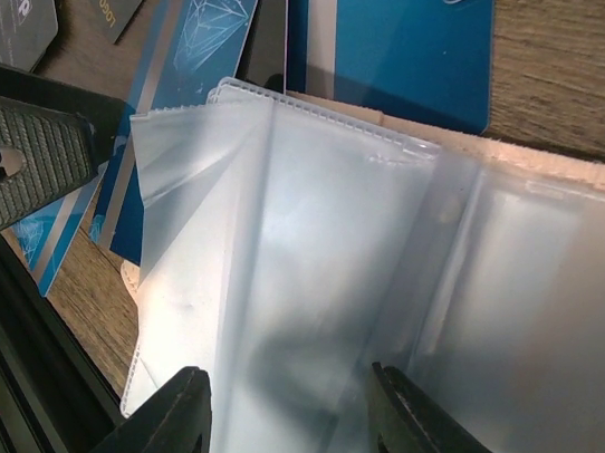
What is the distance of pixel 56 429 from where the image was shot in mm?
185

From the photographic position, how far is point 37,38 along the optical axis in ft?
0.664

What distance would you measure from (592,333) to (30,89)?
169 mm

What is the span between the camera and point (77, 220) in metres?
0.182

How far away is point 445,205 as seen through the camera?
0.278ft

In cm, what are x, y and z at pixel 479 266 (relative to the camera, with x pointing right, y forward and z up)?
(3.3, 8.2, -0.7)

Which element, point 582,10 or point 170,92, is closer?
point 582,10

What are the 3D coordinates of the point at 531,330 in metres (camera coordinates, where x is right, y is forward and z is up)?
(0.041, 0.078, -0.019)

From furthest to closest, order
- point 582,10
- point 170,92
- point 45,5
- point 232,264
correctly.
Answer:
1. point 45,5
2. point 170,92
3. point 232,264
4. point 582,10

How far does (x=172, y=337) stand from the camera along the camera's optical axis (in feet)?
0.400

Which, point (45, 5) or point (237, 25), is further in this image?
point (45, 5)

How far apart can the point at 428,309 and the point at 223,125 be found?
6.7 cm

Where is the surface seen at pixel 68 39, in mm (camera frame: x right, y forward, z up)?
(-106, 193, 85)

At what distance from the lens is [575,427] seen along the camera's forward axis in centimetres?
7.5

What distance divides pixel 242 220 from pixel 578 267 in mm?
69

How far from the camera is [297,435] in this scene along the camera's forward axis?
0.102 metres

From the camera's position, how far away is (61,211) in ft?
0.622

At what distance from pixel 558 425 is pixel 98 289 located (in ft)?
0.521

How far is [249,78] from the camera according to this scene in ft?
0.391

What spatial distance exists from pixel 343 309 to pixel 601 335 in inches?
1.81

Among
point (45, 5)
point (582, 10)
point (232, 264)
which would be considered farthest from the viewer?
point (45, 5)

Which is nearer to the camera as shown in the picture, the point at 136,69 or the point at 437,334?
the point at 437,334
